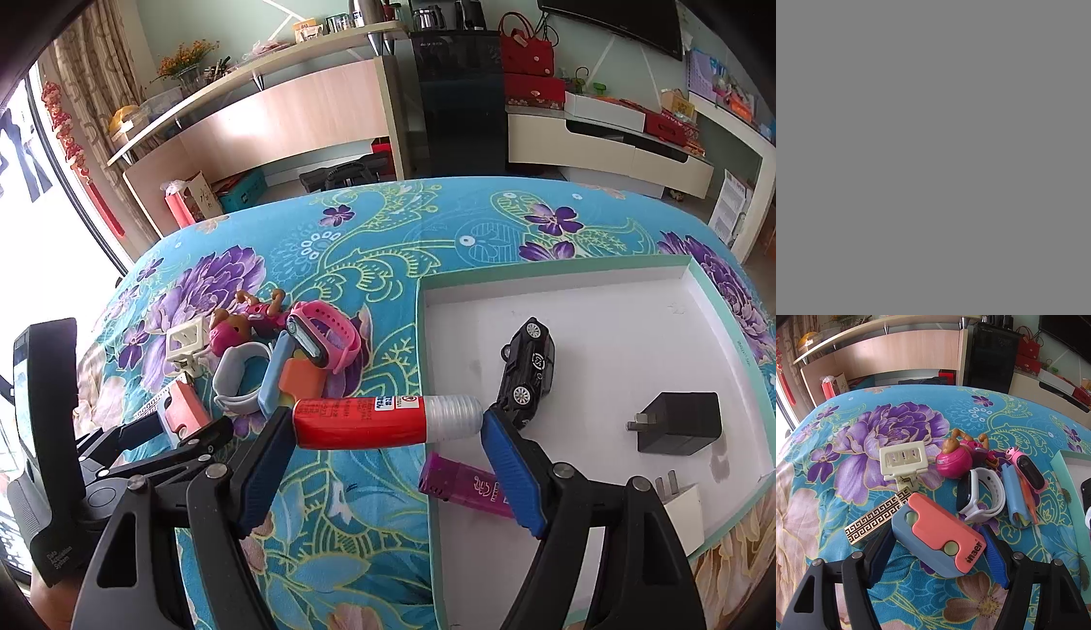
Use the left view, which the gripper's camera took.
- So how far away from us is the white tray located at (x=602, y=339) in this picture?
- 18 centimeters
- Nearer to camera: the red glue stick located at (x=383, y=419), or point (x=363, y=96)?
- The red glue stick located at (x=383, y=419)
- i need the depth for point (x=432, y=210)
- 30 centimeters
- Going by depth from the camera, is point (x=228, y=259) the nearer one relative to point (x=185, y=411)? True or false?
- False
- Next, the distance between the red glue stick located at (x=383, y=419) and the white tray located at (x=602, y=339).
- 18 centimeters
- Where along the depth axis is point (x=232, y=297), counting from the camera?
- 29 centimeters
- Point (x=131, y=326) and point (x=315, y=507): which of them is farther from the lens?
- Point (x=131, y=326)
